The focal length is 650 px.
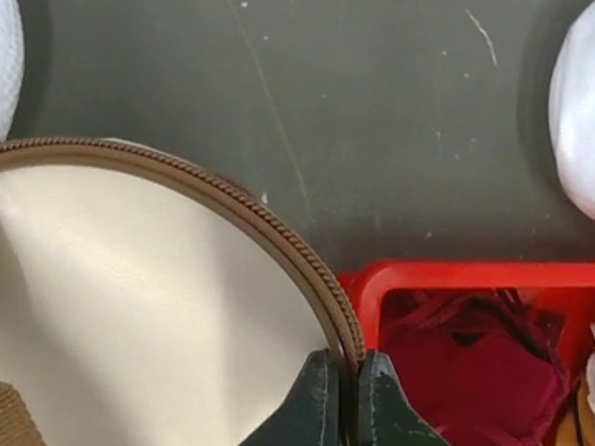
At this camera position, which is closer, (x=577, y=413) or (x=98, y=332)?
(x=98, y=332)

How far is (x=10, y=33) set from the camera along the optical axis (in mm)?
310

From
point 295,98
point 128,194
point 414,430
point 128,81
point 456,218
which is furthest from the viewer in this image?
point 456,218

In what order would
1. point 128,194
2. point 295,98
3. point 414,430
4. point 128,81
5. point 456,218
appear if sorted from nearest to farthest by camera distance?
point 414,430, point 128,194, point 128,81, point 295,98, point 456,218

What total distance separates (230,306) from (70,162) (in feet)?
0.161

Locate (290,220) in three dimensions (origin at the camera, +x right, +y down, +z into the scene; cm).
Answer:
(-0.4, -0.1, 39.1)

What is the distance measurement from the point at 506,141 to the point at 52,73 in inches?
11.10

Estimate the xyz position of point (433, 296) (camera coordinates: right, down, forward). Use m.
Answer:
(0.083, 0.045, 0.385)

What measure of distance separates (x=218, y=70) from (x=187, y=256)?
0.800 ft

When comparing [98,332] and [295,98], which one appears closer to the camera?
[98,332]

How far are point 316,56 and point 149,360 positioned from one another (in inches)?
10.63

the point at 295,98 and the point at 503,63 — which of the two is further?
the point at 503,63

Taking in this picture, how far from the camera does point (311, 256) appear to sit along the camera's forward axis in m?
0.128

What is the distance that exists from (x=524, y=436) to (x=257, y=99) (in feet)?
0.786

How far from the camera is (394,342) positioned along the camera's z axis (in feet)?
1.263

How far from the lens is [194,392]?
153mm

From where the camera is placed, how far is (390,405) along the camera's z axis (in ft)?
0.341

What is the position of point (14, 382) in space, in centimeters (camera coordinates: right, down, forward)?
(-7.1, 4.0, 16.4)

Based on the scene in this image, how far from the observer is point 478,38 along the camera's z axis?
42.2cm

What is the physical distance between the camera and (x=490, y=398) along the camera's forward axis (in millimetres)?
351

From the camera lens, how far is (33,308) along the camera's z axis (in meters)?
0.162

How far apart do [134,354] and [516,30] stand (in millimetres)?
366

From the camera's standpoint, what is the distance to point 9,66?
0.310m
